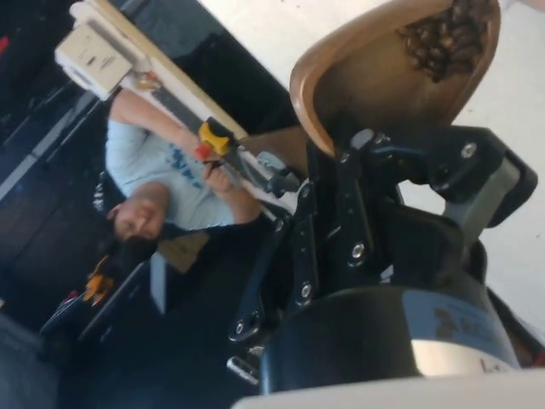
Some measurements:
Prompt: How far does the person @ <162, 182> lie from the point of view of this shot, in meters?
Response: 1.92 m.

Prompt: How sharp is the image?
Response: Somewhat soft and blurry

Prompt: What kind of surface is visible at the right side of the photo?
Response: There is a plain white surface, probably a tabletop.

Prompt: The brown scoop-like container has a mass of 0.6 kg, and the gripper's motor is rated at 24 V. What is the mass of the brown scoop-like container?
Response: 0.6 kg

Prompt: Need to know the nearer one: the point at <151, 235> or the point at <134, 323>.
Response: The point at <151, 235>.

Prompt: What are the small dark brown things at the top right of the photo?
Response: They look like coffee beans

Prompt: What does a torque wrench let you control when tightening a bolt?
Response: The amount of torque applied

